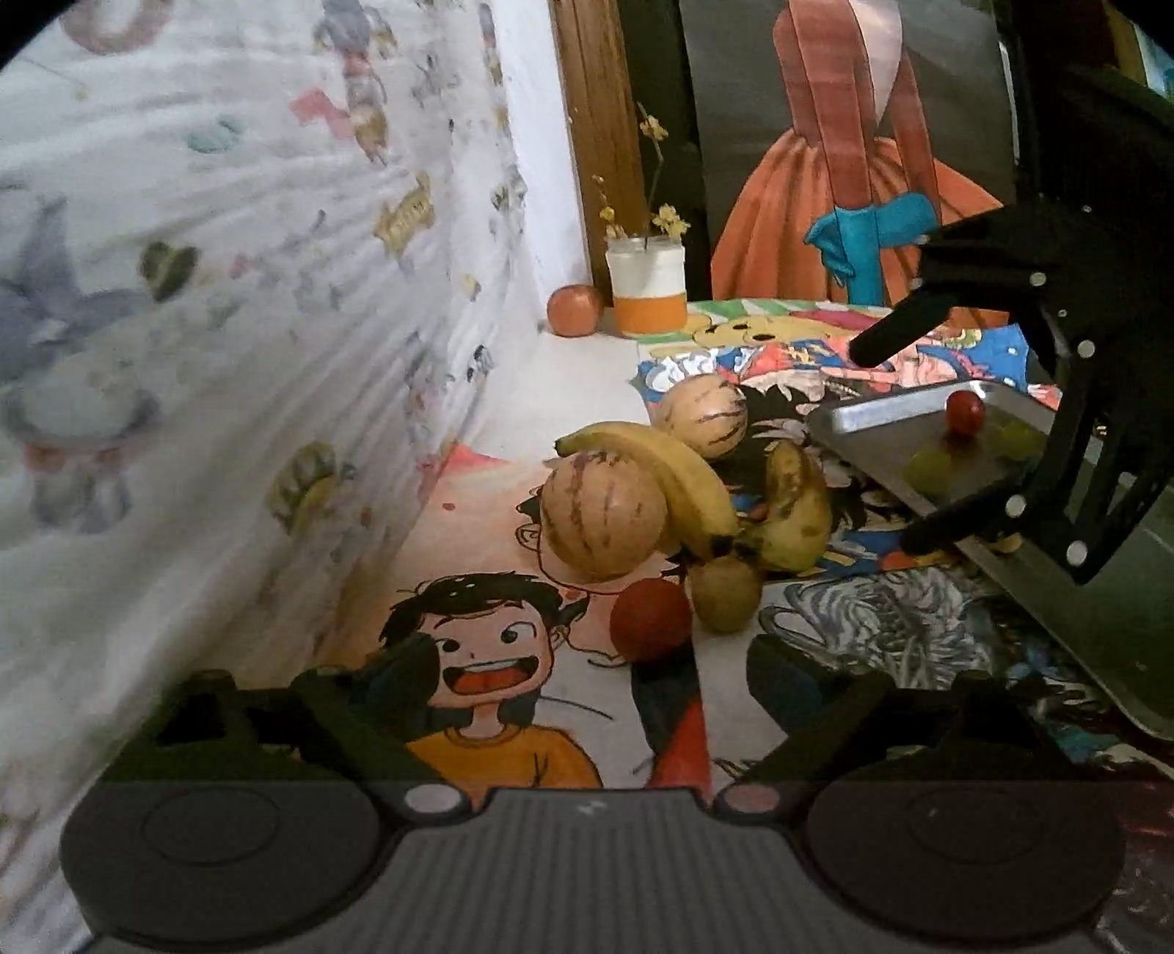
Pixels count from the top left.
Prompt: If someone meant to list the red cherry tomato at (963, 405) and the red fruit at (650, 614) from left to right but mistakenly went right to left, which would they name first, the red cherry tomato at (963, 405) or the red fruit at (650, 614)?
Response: The red cherry tomato.

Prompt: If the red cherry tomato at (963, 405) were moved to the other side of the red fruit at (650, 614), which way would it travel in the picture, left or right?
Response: Left.

